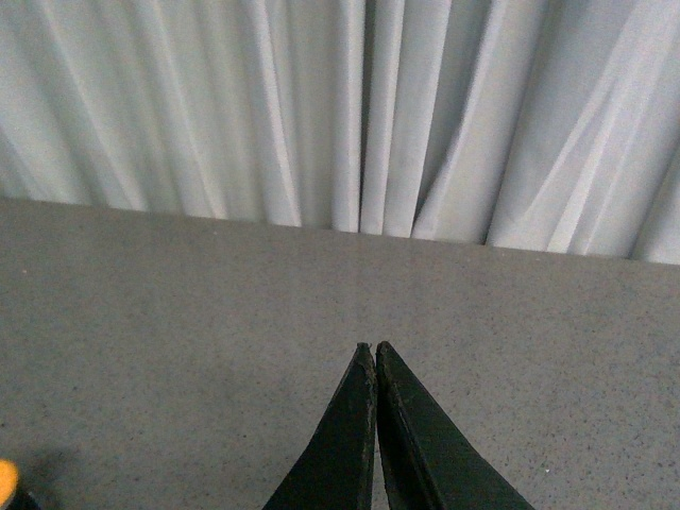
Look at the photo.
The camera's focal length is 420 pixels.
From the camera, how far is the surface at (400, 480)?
Estimated at 7.6 centimeters.

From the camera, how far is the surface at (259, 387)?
Estimated at 39.0 centimeters.

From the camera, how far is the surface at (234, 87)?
Estimated at 54.0 centimeters.

